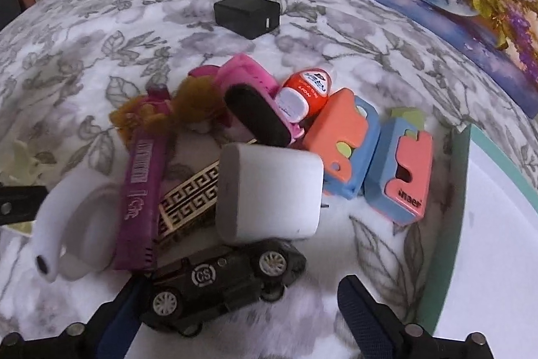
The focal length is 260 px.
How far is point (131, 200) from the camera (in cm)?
11.1
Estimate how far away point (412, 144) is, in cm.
13.8
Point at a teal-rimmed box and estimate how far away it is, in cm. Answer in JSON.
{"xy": [459, 202], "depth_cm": 11.5}
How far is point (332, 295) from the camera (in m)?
0.12
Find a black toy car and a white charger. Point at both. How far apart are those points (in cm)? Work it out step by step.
Black toy car: at (225, 282), depth ≈ 9.6 cm
White charger: at (269, 196), depth ≈ 10.4 cm
Offset across the image ≈ 3.7 cm
Depth offset = 10.4 - 9.6 = 0.8 cm
Distance = √(offset across the image² + depth offset²) = √(3.7² + 0.8²) = 3.8 cm
